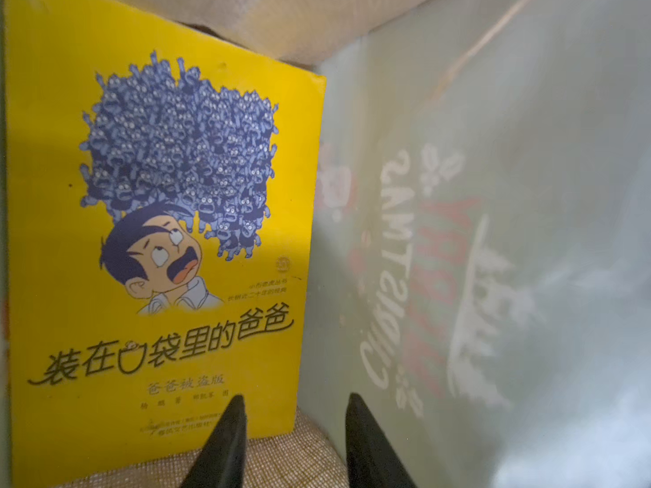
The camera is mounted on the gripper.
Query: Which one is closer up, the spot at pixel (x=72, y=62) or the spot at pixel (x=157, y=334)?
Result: spot at pixel (x=72, y=62)
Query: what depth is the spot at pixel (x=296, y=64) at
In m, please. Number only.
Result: 0.17
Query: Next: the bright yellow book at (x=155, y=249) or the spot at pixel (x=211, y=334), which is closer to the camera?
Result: bright yellow book at (x=155, y=249)
